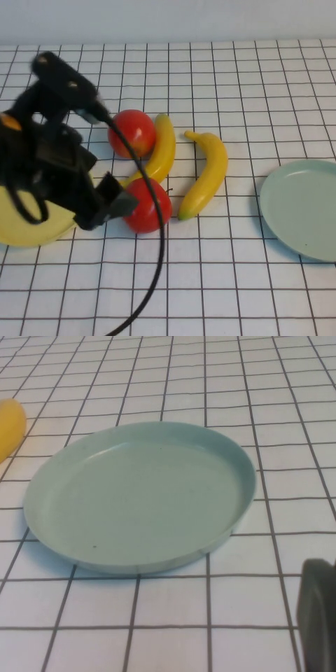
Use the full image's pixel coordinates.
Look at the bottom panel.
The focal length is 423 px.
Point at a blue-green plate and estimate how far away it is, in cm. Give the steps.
Location: (139, 485)
Endpoints: (24, 498), (253, 498)
Size in the image = 253 - 24 = 229 px
Physical size: about 18.5 cm
Depth = focal length * physical size / size in the image = 423 * 18.5 / 229 = 34.2 cm
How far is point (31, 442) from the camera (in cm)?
45.4
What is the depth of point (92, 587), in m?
0.298
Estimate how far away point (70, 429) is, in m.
0.467
